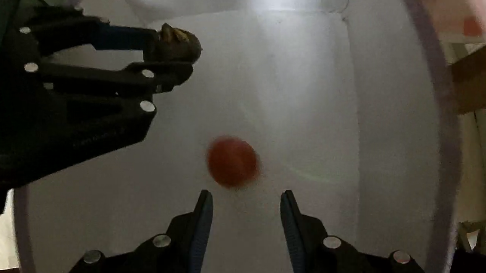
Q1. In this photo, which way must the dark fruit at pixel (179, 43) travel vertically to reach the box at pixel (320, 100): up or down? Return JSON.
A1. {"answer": "down"}

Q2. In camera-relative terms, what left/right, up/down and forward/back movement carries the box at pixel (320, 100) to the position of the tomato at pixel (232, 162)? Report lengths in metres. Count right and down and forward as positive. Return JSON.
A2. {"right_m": -0.084, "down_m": 0.059, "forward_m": 0.000}

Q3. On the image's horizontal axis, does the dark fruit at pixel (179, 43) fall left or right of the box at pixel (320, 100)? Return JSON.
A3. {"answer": "left"}

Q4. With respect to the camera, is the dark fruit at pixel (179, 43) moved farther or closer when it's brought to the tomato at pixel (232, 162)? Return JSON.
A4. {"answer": "farther"}

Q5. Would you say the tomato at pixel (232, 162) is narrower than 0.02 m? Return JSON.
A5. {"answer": false}

